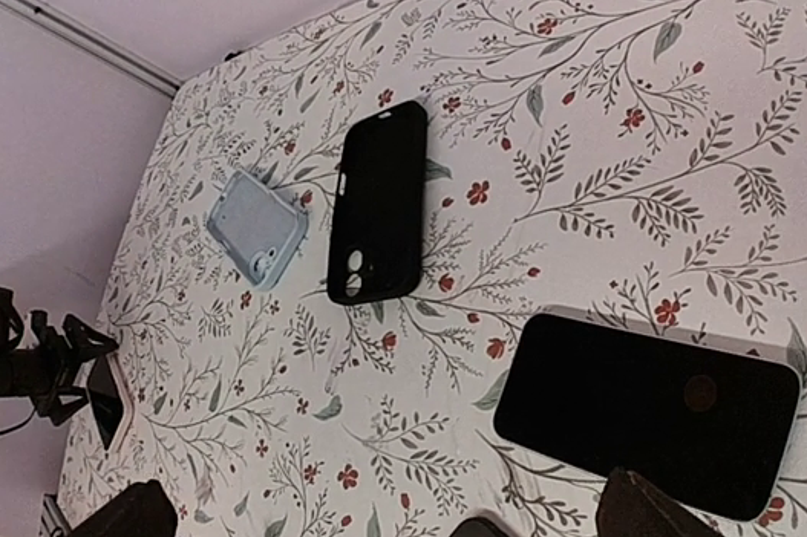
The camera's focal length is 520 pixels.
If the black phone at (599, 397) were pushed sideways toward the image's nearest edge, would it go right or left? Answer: right
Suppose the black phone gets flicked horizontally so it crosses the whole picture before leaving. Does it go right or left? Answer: left
